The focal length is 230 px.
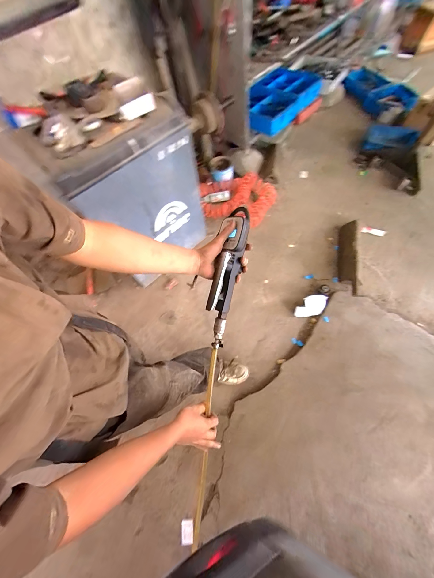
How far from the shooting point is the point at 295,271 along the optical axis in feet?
4.71

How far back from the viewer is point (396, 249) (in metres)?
1.53

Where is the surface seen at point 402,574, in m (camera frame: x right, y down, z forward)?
(0.681, 1.049, 0.840)

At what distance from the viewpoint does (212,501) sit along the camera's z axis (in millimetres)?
972

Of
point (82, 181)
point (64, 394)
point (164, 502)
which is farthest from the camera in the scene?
point (164, 502)

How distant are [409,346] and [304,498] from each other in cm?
88.8

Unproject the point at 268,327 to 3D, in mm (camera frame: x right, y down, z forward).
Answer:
(288, 215, 1292)

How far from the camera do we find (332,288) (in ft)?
4.49

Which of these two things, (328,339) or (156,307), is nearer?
(328,339)

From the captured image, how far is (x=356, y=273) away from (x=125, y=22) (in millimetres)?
1973

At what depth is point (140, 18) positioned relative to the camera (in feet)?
4.06

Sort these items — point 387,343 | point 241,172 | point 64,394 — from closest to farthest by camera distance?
point 64,394, point 387,343, point 241,172

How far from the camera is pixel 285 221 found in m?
1.53

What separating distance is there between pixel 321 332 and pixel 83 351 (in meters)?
1.16

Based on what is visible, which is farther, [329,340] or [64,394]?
[329,340]

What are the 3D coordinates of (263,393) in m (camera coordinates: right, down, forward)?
(0.232, 0.522, 1.140)

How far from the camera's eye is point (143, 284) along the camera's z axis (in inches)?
52.91

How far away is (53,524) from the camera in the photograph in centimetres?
25.1

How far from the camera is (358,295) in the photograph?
1.32 metres

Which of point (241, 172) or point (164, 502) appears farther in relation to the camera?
point (241, 172)

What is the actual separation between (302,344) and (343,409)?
333 millimetres

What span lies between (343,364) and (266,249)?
30.46 inches

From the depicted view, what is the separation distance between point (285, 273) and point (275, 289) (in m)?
0.13
